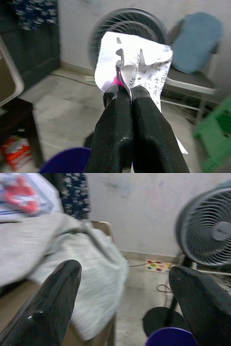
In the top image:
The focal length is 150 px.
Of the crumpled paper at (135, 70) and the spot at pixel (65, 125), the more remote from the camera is the spot at pixel (65, 125).
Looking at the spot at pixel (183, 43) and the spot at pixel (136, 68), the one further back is the spot at pixel (183, 43).
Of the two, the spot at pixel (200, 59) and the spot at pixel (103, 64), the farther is the spot at pixel (200, 59).
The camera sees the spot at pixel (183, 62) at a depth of 1.014m.
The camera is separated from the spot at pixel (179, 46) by 1.024m.
